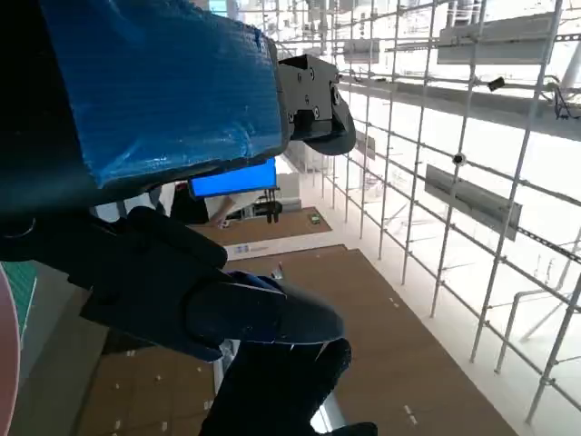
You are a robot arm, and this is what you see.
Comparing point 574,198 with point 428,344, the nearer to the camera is point 574,198.
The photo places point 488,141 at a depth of 281 cm.
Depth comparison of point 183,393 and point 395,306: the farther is point 395,306.
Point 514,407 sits 229 cm from the camera.
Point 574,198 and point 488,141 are 76 cm apart.
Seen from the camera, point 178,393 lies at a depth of 235 cm.
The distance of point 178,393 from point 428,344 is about 184 cm.
